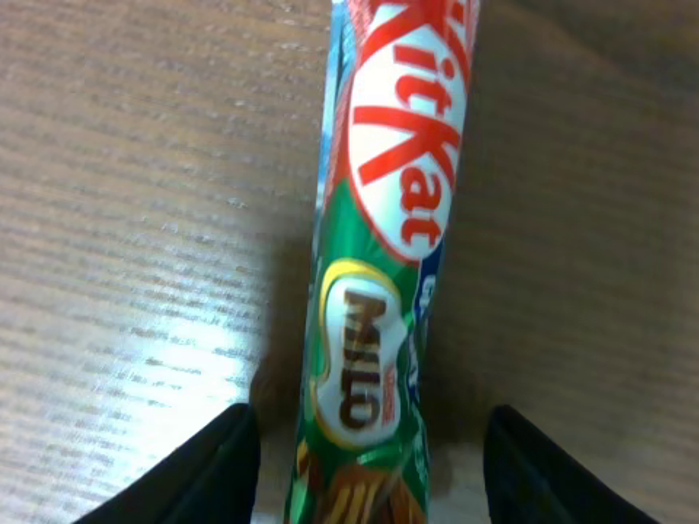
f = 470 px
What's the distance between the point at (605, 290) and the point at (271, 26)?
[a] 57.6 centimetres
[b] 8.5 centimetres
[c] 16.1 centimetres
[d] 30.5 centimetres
b
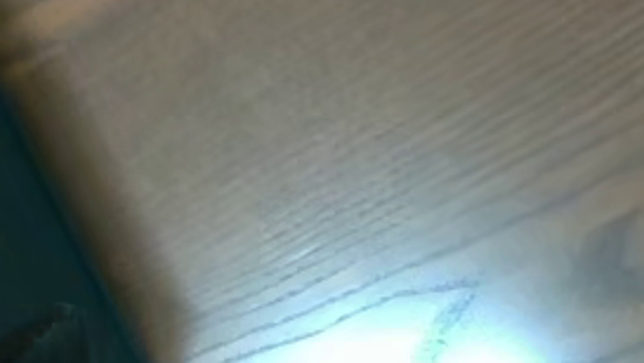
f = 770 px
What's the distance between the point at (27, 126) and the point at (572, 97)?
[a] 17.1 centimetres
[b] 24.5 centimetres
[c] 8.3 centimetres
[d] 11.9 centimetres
b
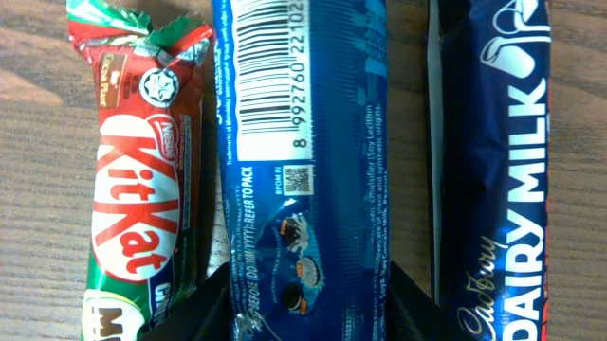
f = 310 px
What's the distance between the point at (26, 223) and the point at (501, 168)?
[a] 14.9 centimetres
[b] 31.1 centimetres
a
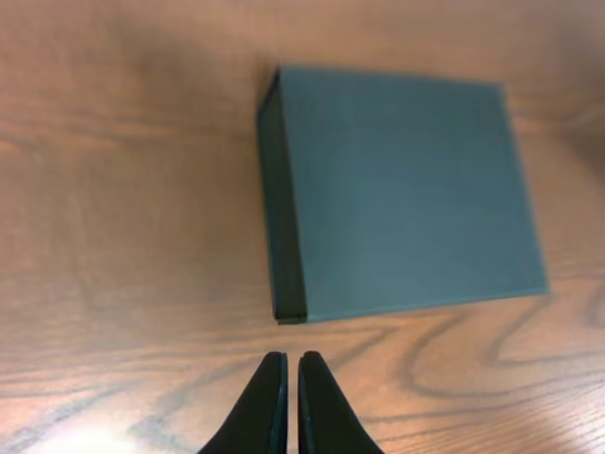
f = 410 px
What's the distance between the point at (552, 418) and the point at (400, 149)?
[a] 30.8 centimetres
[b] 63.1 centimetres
a
